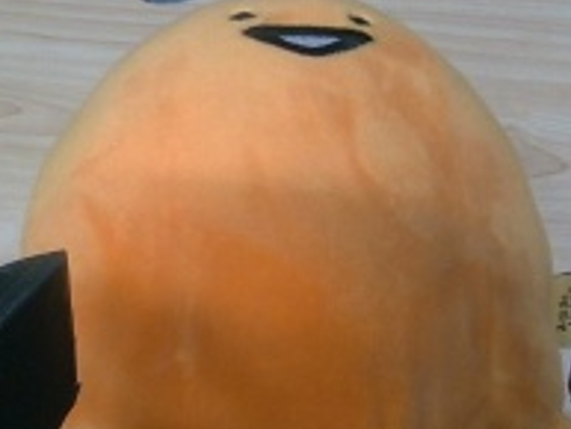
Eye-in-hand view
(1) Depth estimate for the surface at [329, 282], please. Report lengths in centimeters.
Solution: 9.9
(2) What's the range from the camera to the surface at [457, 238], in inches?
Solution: 4.2
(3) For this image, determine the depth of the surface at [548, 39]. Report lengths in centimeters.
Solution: 27.5
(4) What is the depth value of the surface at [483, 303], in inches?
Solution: 4.2
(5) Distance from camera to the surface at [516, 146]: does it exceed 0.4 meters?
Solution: nope
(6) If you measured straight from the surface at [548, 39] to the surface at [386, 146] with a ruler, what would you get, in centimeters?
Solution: 19.9
